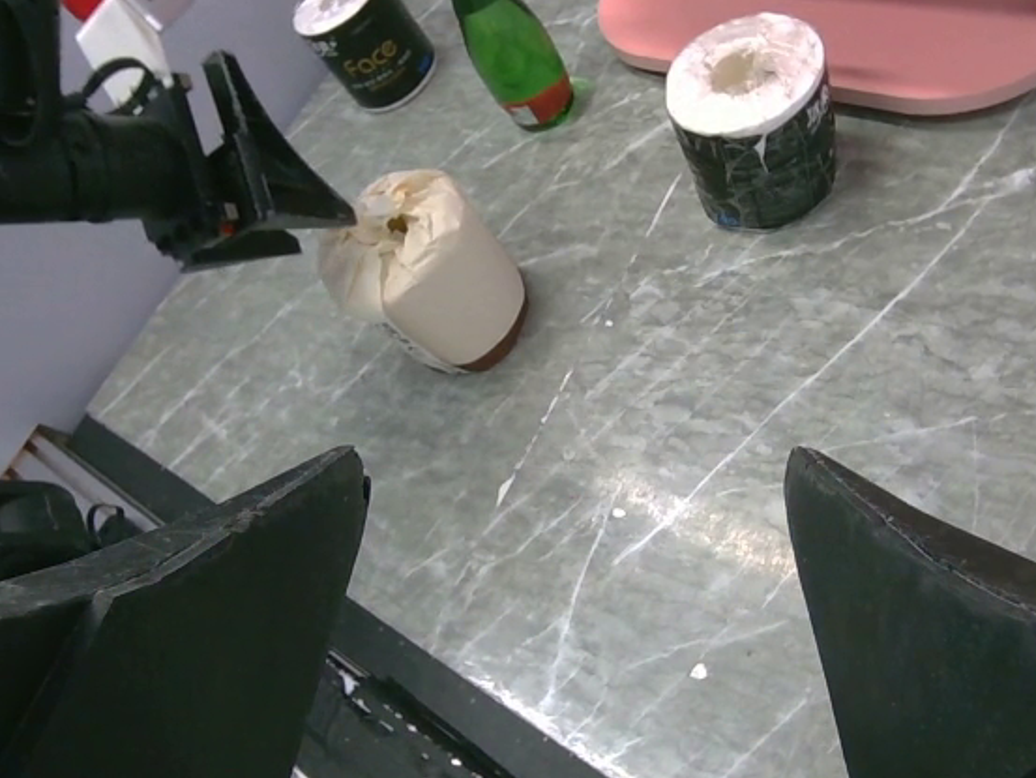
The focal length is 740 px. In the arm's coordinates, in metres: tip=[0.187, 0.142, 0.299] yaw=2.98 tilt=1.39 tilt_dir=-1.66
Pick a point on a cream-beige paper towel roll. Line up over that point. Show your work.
Cream-beige paper towel roll: pixel (420, 267)
Where the gripper would land: (811, 654)
Gap right in the image: about -0.199 m
Gap up in the image: about 0.231 m
Image right, in the arm's axes = (cos(yaw), sin(yaw)) = (cos(2.98), sin(2.98)) = (-0.987, 0.161)
Image up, in the arm's axes = (-sin(yaw), cos(yaw)) = (-0.161, -0.987)
Move = gap right * image right + gap up * image up = -0.199 * (-0.987, 0.161) + 0.231 * (-0.161, -0.987) = (0.159, -0.260) m
New position = tip + move = (0.187, 0.142) + (0.159, -0.260) = (0.346, -0.118) m
Length of the move = sqrt(0.159^2 + (-0.260)^2) = 0.305 m
Lined up already (within 0.02 m)? 0.305 >= 0.02, so no
